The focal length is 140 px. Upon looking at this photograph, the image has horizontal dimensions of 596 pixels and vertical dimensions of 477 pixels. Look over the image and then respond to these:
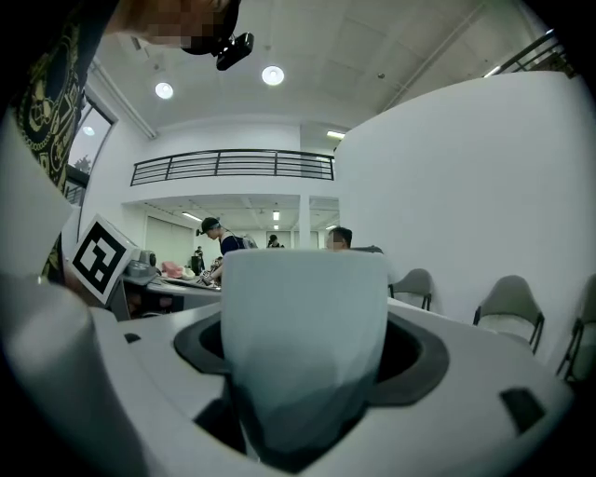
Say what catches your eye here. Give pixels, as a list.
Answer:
- upright cup (306, 318)

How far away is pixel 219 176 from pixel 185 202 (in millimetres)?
1832

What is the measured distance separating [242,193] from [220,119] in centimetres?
286.8

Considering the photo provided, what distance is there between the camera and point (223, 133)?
334.3 centimetres

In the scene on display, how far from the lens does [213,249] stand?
257.54 inches

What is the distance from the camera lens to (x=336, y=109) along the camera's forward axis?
3389mm

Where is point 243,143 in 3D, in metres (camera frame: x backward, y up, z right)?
(-3.408, 2.633, -1.638)

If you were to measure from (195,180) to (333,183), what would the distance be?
354.6 cm

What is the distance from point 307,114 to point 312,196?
2.740 m

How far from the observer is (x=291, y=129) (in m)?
3.754

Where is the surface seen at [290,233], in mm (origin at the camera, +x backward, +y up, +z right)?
(-6984, 110, -554)

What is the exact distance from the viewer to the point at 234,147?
3.340 m

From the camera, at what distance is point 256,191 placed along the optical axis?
3.122 metres

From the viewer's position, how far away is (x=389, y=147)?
163.2cm

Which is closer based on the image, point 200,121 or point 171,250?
point 200,121

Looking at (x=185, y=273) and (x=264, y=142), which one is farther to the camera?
(x=185, y=273)

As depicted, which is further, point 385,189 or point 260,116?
point 260,116

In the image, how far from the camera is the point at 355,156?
8.473 feet
